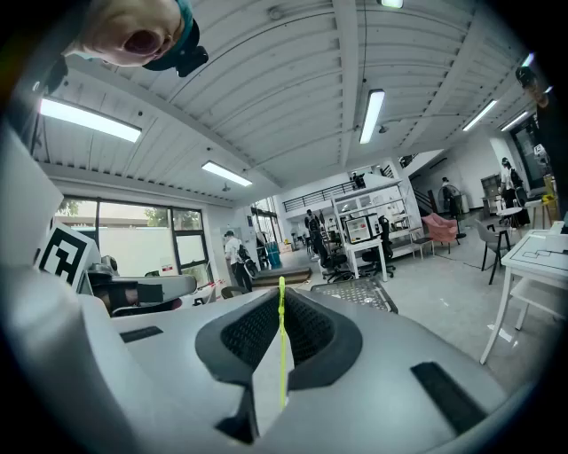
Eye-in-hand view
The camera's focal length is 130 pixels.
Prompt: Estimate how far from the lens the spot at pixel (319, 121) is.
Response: 1.83 m

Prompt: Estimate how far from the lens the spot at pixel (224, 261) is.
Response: 3.20 m

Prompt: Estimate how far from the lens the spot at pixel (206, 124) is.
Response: 1.39 m

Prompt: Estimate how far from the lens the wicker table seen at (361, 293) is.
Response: 0.90 m

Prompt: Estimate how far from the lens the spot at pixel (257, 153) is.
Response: 2.38 m

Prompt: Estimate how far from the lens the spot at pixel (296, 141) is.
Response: 2.26 m

